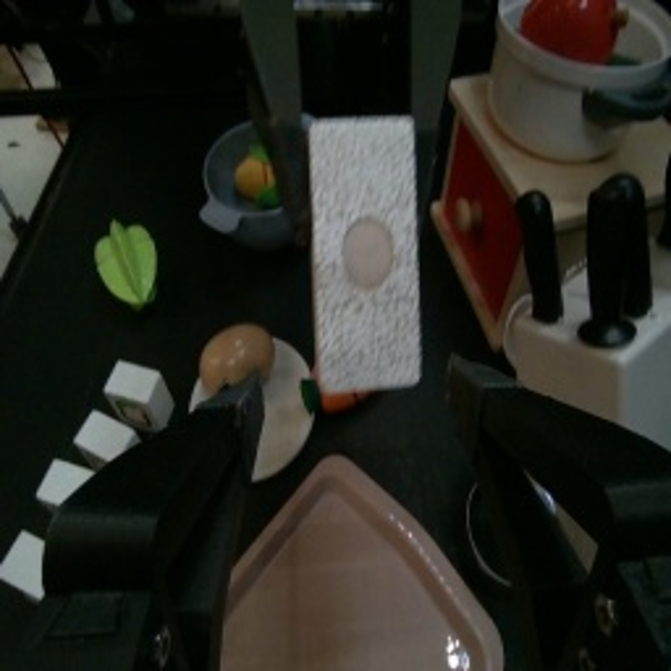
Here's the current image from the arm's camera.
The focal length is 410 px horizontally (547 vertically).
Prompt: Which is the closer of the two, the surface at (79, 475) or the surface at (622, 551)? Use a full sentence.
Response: Looking at the surface at (79, 475) and the surface at (622, 551), what sits nearer the lens is the surface at (622, 551).

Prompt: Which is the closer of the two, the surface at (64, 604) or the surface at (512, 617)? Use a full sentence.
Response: Looking at the surface at (64, 604) and the surface at (512, 617), what sits nearer the lens is the surface at (64, 604).

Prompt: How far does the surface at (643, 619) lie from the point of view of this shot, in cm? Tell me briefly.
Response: The surface at (643, 619) sits 6.5 centimetres from the camera.

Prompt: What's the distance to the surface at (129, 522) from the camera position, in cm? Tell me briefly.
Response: The depth of the surface at (129, 522) is 7.1 centimetres.

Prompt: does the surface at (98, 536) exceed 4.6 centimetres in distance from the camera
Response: yes

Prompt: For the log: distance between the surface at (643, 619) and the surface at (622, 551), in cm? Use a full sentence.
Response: The 3D distance between the surface at (643, 619) and the surface at (622, 551) comes to 0.8 centimetres.

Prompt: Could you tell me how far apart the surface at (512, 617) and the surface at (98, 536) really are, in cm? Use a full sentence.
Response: Measured in 3D, the distance from the surface at (512, 617) to the surface at (98, 536) is 39.9 centimetres.

